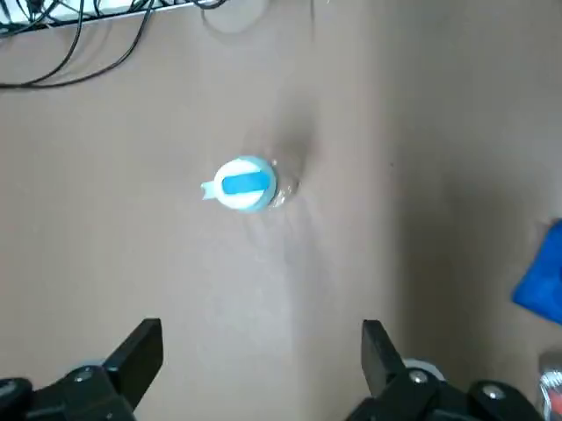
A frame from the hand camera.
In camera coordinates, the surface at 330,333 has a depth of 0.576 m.
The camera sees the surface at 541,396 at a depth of 0.517 m.
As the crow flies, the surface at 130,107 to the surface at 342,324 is 0.525 m.
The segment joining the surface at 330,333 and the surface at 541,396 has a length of 0.328 m.
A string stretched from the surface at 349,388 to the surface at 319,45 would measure 0.573 m.
